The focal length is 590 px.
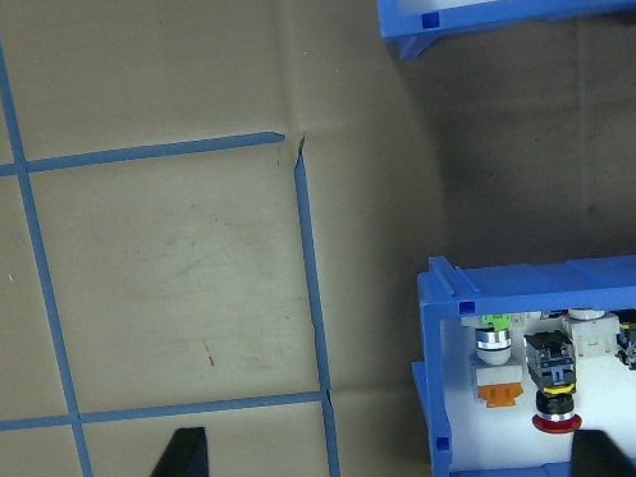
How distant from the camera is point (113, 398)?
0.555m

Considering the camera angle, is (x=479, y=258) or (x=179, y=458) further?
(x=479, y=258)

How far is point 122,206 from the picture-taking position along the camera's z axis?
52.0 cm

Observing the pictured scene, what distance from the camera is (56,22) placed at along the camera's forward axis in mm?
495

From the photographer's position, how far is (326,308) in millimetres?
526

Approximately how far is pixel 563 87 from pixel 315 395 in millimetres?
341

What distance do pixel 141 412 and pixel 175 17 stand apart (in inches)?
13.94

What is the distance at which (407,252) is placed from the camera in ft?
1.681

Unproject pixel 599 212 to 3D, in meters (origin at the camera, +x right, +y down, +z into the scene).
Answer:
(0.238, -0.022, 0.496)

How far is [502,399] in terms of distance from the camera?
0.469m

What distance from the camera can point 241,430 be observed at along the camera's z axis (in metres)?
0.553

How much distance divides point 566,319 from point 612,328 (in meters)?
0.034

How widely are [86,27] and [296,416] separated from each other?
1.257 feet

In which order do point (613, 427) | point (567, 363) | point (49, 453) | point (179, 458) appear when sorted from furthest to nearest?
point (49, 453) → point (613, 427) → point (567, 363) → point (179, 458)

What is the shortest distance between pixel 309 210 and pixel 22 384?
1.043 ft

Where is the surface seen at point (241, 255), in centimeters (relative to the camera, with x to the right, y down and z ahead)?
(-6.7, 1.5, 52.2)

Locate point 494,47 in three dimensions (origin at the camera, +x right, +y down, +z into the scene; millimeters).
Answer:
(142, -153, 477)

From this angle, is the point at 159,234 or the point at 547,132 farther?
the point at 159,234

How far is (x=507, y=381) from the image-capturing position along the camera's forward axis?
1.526 feet

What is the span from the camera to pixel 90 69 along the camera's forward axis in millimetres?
501

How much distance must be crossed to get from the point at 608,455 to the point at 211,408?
47.2 cm

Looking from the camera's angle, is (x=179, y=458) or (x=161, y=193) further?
(x=161, y=193)

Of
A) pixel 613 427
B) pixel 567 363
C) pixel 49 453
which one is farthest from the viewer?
pixel 49 453
